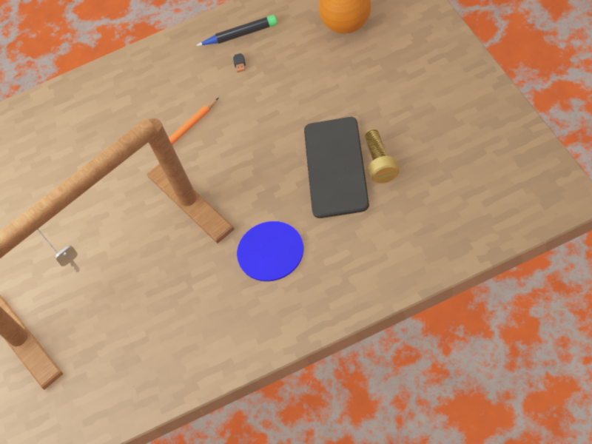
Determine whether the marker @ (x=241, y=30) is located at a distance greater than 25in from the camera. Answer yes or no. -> yes
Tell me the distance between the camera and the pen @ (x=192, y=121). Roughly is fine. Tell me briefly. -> That's 49in.
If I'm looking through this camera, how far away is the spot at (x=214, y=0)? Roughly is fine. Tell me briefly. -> 91in, roughly.
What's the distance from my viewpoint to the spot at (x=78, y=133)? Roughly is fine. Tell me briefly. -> Around 51in.
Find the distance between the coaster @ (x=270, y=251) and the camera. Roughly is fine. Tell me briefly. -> I'd estimate 44in.
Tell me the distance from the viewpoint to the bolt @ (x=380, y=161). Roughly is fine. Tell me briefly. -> The depth is 44in.
